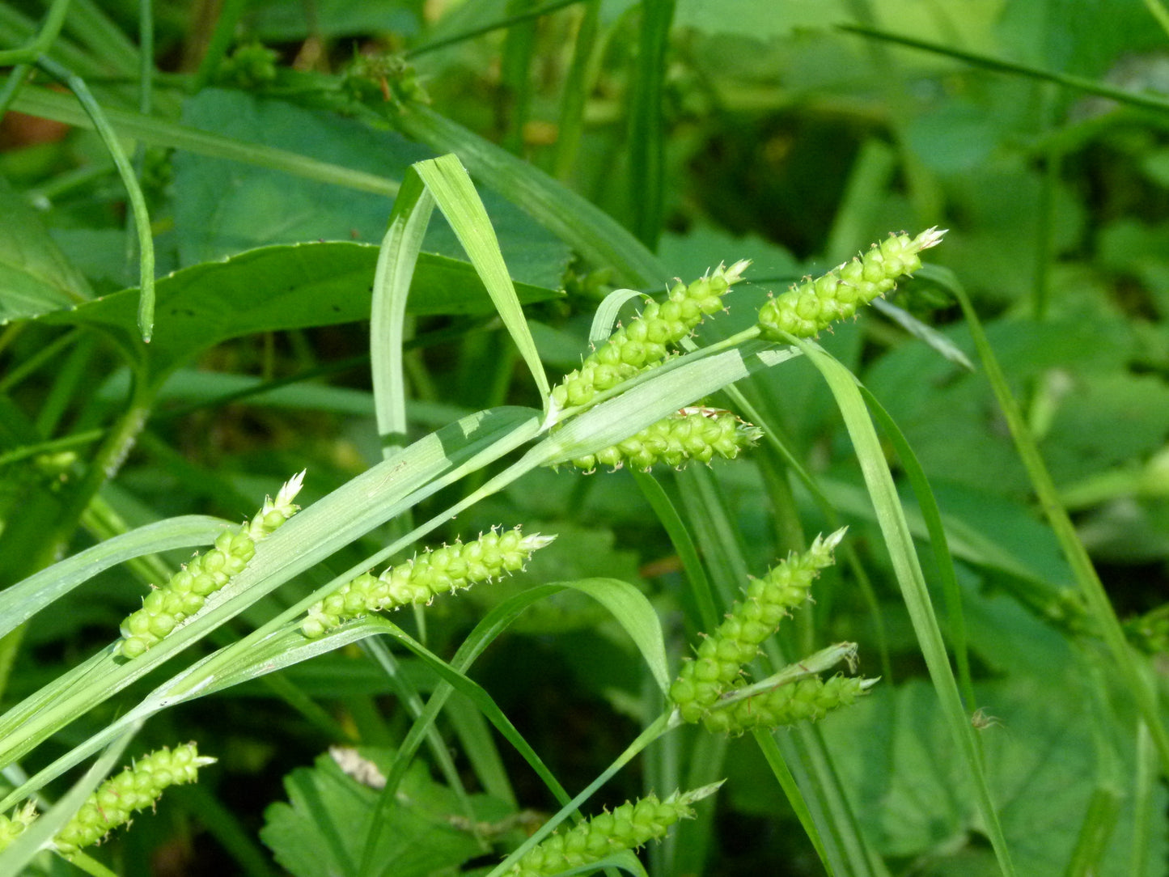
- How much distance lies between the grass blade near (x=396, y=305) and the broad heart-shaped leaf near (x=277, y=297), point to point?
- Estimated: 0.7 inches.
